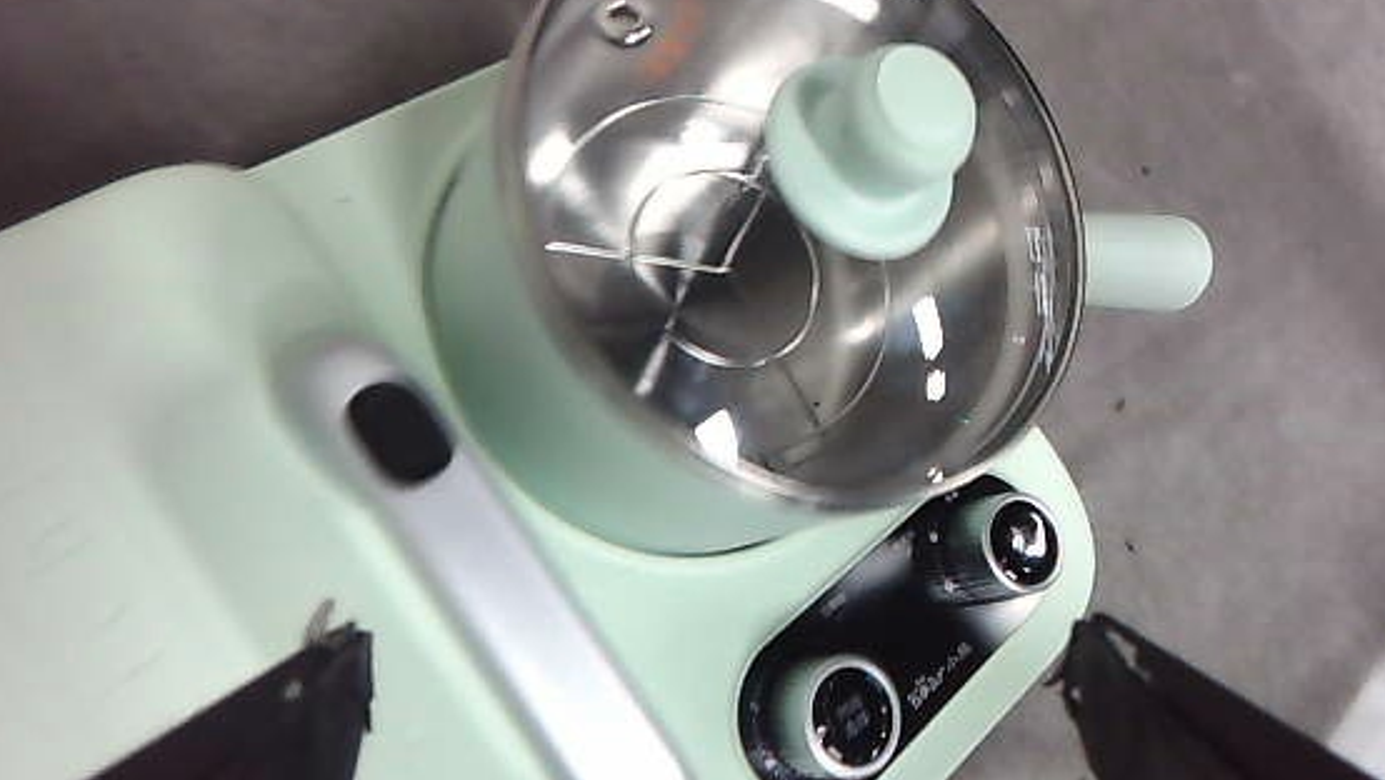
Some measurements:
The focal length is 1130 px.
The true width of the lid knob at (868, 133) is 1.7 in.
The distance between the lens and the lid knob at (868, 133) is 9.5 in.
